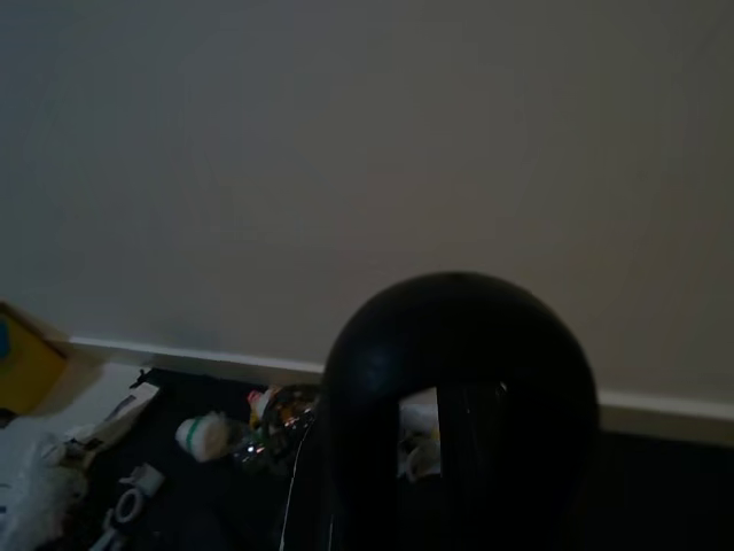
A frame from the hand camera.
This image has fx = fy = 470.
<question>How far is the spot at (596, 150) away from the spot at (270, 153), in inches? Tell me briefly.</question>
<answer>The spot at (596, 150) and the spot at (270, 153) sit about 10.4 in from each other.</answer>
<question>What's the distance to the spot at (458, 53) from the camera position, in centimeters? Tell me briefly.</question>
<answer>The camera is separated from the spot at (458, 53) by 30.2 cm.</answer>
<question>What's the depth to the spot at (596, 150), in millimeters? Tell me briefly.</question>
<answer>The range from the camera to the spot at (596, 150) is 323 mm.</answer>
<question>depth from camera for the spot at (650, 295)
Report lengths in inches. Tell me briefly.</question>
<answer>From the lens, the spot at (650, 295) is about 15.7 in away.</answer>
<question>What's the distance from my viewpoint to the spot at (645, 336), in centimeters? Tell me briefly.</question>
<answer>The spot at (645, 336) lies at roughly 43.4 cm from the camera.</answer>
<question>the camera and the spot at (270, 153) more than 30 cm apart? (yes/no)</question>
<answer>yes</answer>
